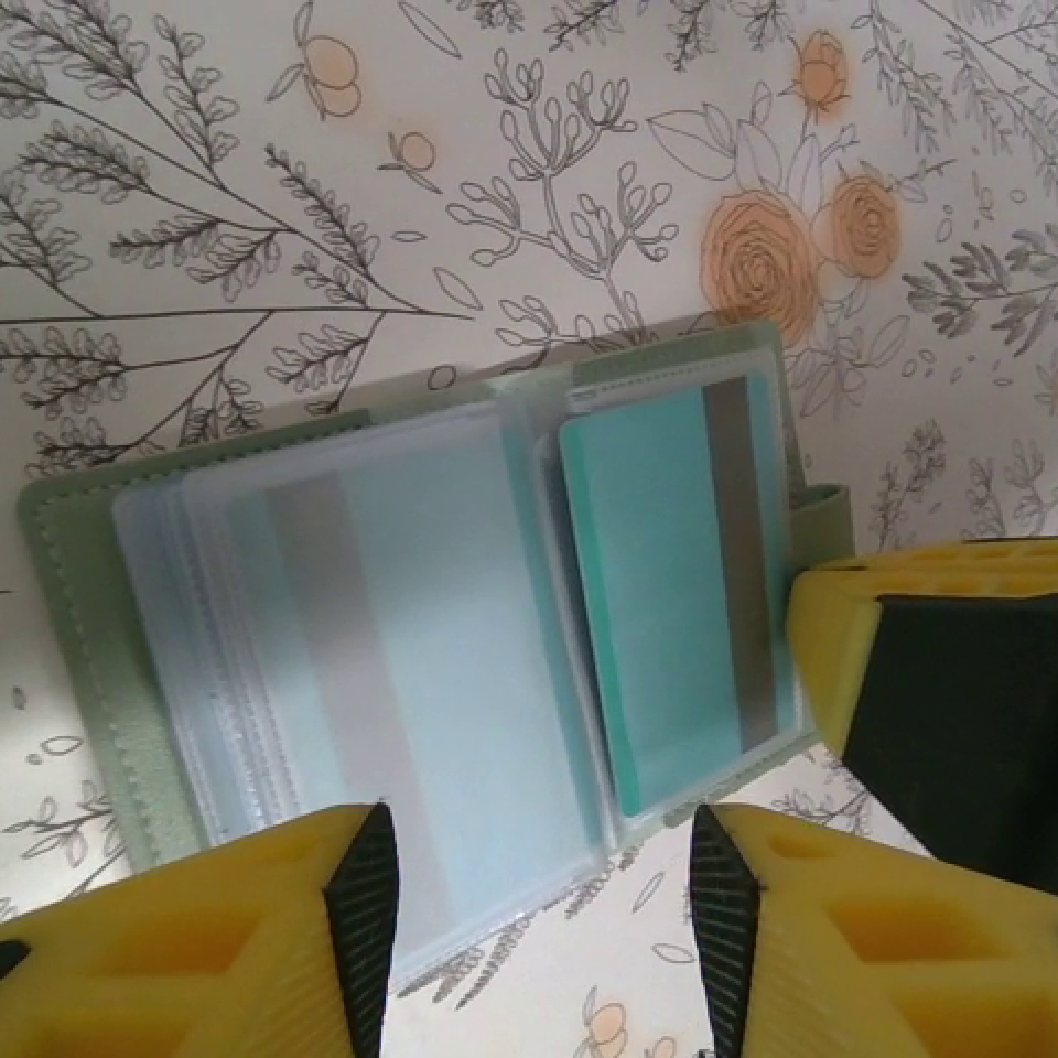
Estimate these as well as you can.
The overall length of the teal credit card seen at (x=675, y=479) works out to 8 cm.
